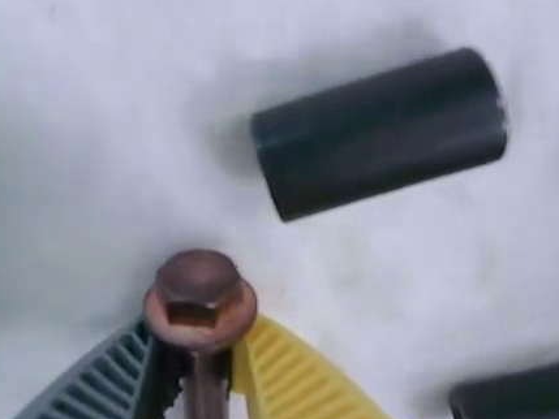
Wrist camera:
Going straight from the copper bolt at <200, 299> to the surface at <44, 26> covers 5.2 centimetres.
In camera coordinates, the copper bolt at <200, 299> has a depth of 10.4 centimetres.
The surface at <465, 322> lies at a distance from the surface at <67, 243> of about 8.6 centimetres.
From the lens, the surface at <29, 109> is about 9.8 centimetres away.
